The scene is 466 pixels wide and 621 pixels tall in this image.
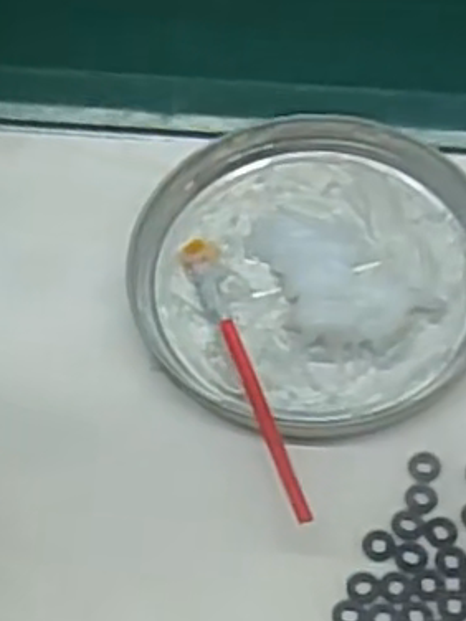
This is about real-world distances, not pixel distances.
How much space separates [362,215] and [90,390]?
0.398ft

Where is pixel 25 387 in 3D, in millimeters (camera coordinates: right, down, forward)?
(-73, 27, 355)

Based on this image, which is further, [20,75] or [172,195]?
[20,75]

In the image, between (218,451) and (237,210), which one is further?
(237,210)

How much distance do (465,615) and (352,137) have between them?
19.2 centimetres

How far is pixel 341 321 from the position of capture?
0.350 meters

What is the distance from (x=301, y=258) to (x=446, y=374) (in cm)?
6.8

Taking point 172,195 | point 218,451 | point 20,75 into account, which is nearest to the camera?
point 218,451

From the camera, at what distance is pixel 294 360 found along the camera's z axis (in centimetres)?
35.2

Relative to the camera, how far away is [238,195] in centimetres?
39.4

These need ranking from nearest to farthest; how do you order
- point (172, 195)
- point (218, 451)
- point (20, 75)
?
point (218, 451) → point (172, 195) → point (20, 75)

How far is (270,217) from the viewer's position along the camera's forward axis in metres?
0.386

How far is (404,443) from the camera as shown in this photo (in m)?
0.330

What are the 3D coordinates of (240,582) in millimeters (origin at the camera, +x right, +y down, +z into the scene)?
(2, 86, 310)

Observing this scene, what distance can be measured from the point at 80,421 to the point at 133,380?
0.91 inches

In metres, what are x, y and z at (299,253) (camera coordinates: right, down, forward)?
(0.025, -0.020, 0.371)

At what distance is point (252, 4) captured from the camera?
3.494 feet

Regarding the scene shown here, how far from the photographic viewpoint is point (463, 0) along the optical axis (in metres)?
1.036

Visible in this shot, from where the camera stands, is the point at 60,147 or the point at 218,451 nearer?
the point at 218,451

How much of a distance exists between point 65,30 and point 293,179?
0.713 m

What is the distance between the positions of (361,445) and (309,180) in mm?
114

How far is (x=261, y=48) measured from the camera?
3.539 ft

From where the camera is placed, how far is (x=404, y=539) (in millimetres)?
311
